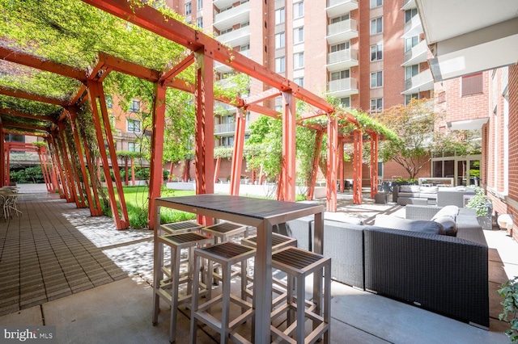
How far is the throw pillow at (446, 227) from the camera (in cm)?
247.5
